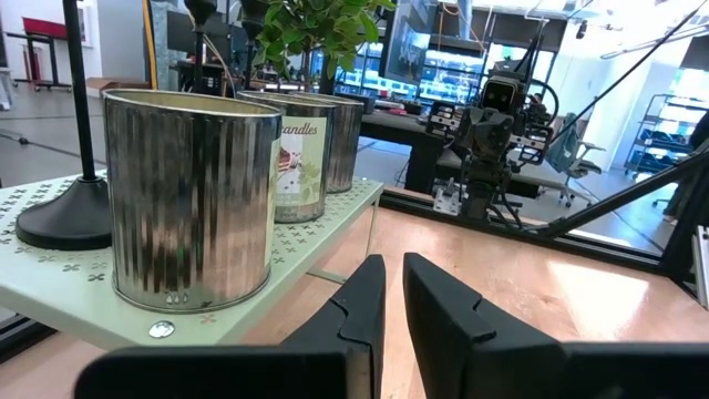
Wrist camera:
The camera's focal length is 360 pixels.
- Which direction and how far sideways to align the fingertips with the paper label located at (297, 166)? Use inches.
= left by 2.1
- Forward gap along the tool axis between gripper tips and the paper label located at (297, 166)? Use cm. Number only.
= 15.4
